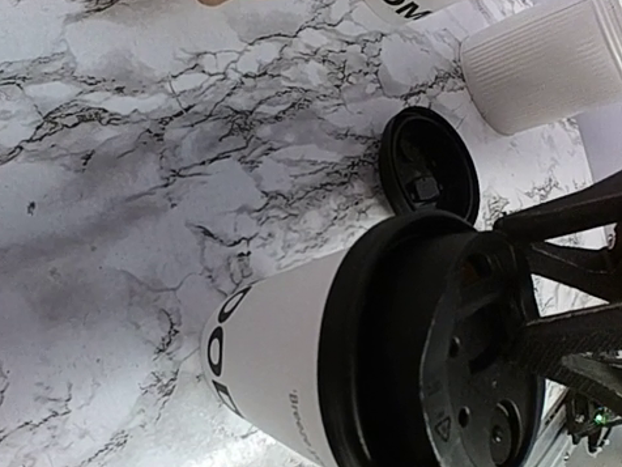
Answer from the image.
Prompt: Estimate the camera's range to the spot at pixel (570, 406).
A) 401 mm
B) 693 mm
Response: A

Prompt: How far back from the lens is the spot at pixel (586, 64)?
A) 279 mm
B) 581 mm
Response: A

Prompt: Does the spot at pixel (593, 381) sit beyond the 190 mm mark from the camera?
A) Yes
B) No
Response: B

Prompt: Give me the range from the camera to the spot at pixel (49, 301).
A) 151 mm
B) 77 mm
C) 296 mm
Response: A

